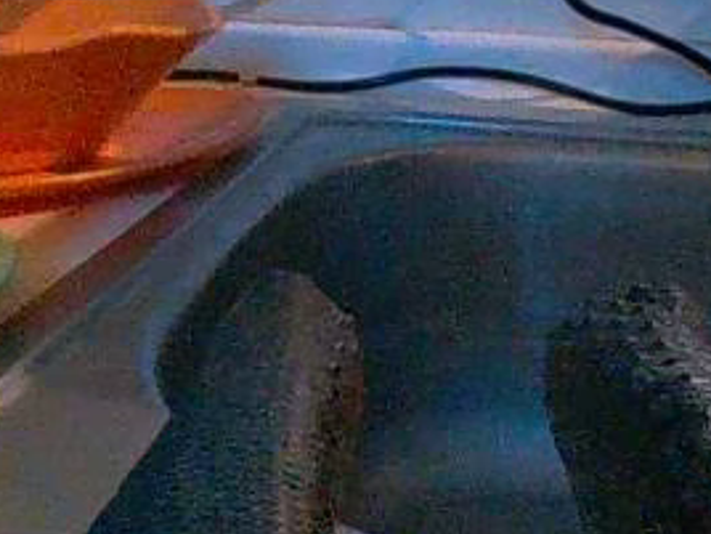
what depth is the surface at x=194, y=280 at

approximately 29.6 cm

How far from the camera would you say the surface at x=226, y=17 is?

approximately 55.7 cm

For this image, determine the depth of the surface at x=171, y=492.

approximately 7.0 cm

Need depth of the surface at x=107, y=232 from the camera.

approximately 34.2 cm

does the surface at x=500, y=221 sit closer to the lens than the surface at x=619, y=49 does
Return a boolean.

true

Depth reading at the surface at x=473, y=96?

approximately 52.9 cm

